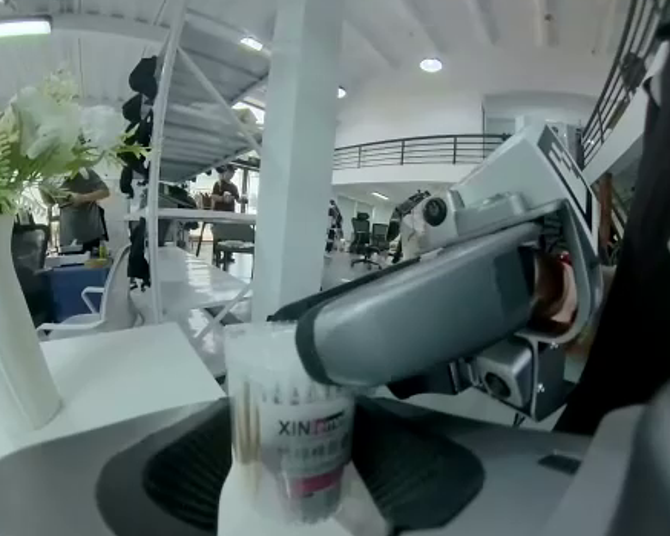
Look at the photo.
**From the camera, how far is point (72, 317)? Report lengths in inches. Round it. Number only.**
29

**point (131, 245) or point (235, 362) nearer to camera**
point (235, 362)

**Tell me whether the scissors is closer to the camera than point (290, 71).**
no scissors visible

**Locate the cotton swab container with one point.**
(290, 440)

